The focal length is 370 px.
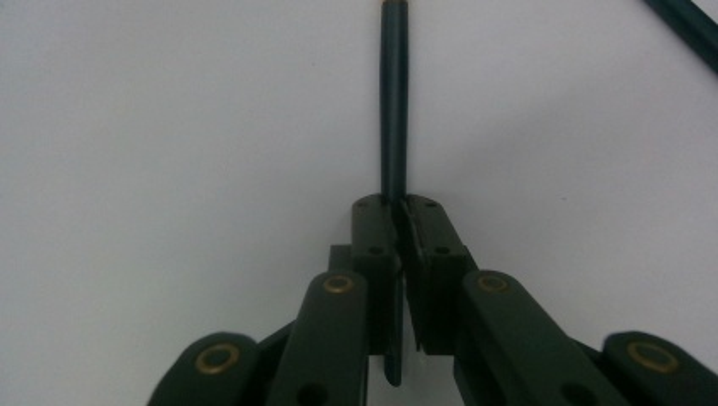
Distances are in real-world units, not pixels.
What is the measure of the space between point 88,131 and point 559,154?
138 mm

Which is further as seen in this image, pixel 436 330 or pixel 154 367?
pixel 154 367

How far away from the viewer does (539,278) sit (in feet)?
0.36

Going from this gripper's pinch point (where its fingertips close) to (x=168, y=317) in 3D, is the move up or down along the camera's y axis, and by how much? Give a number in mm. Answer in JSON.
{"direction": "down", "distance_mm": 27}

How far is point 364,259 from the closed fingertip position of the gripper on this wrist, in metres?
0.04

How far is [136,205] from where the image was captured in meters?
0.11

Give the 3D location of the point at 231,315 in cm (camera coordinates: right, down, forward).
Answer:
(-3.8, 3.4, 11.0)

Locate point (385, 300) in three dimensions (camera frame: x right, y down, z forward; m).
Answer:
(0.005, 0.019, 0.071)

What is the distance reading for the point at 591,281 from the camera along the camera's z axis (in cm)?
11.2

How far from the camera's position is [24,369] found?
0.359 ft

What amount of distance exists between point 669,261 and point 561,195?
0.04 m

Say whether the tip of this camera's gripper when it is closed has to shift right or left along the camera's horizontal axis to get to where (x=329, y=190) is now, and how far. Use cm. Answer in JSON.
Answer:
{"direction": "left", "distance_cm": 1.8}

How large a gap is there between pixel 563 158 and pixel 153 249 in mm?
125

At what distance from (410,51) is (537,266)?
7.4 centimetres

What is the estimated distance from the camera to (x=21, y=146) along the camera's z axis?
0.346 feet

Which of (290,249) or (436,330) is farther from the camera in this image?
(290,249)

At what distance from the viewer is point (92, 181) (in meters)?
0.11

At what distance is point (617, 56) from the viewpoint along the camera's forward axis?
0.11 metres

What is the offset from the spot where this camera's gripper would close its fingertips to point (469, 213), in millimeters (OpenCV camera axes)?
(23, -4, -4)

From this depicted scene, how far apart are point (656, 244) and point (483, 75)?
0.07m

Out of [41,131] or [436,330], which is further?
[41,131]

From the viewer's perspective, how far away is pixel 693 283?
0.369 ft

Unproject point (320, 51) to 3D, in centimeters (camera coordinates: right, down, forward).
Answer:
(-1.1, -4.4, 10.6)

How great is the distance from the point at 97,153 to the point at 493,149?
0.12 m

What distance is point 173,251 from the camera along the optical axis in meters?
0.11
